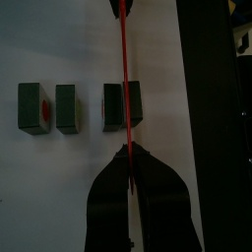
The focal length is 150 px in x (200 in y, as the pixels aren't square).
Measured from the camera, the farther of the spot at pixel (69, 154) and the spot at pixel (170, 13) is the spot at pixel (170, 13).
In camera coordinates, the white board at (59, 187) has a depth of 16.9 cm.
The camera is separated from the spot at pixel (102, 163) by 18.0 cm.
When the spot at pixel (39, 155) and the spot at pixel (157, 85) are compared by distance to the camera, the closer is the spot at pixel (39, 155).
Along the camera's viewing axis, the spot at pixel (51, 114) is 18.0 cm out.
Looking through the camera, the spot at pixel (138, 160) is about 10.5 cm away.
